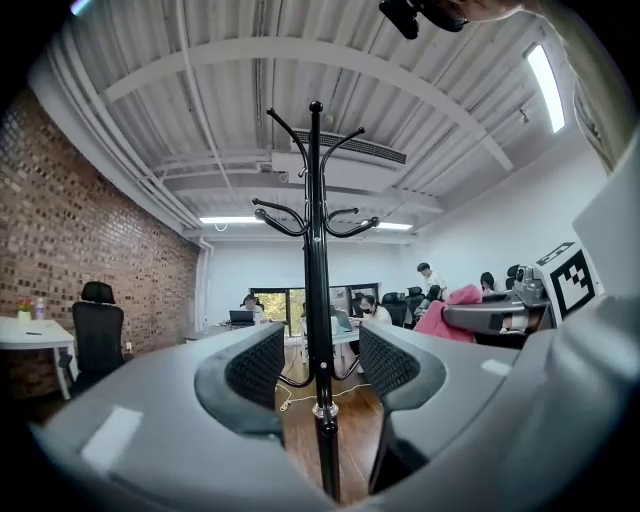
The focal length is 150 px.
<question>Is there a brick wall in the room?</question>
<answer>Yes, on the left side.</answer>
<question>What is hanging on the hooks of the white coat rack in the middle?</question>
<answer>The coat rack is black, not white, and its hooks look empty.</answer>
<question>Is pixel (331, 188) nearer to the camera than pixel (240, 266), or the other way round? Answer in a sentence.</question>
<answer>Looking at pixel (240, 266) and pixel (331, 188), the camera sits closer to pixel (331, 188).</answer>
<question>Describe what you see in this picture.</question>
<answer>This is a wide, fisheye view of an office with a white ceiling, a wooden floor and several people around desks in the background. A coat rack stands in the middle, seen between the two jaws of a gripper. There is a desk and an office chair to the left, and a pink item draped over something on the right.</answer>
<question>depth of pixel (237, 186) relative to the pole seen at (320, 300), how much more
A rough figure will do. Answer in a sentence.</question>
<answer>The front-to-back separation from the pole seen at (320, 300) back to pixel (237, 186) is 1.6 meters.</answer>
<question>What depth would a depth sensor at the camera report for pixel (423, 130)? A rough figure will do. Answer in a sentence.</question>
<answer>Seen from the camera, pixel (423, 130) lies at a depth of 1.3 meters.</answer>
